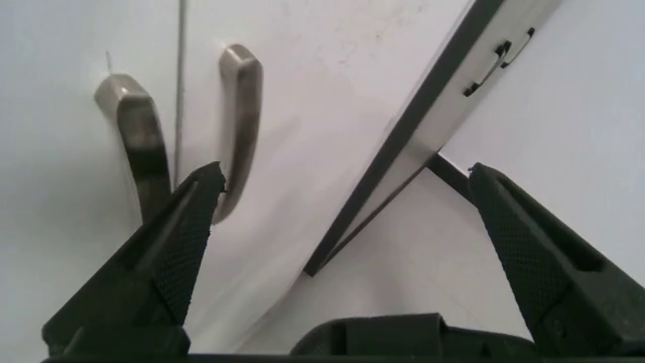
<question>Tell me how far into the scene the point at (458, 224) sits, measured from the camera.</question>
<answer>roughly 118.5cm</answer>
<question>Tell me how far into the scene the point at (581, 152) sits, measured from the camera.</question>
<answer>roughly 96.0cm</answer>
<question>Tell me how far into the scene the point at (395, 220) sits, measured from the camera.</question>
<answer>roughly 107.5cm</answer>
